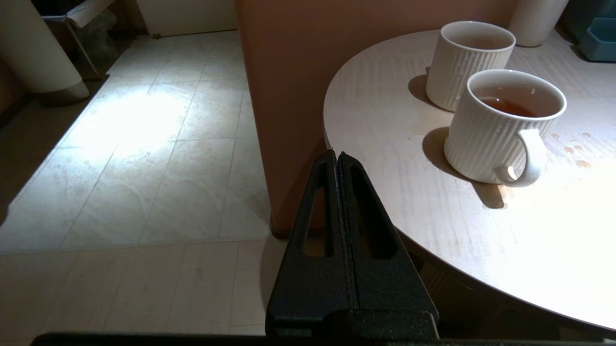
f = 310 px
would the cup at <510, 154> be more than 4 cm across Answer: yes
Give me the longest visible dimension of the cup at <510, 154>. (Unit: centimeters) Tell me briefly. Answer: I'd guess 12.6 cm.
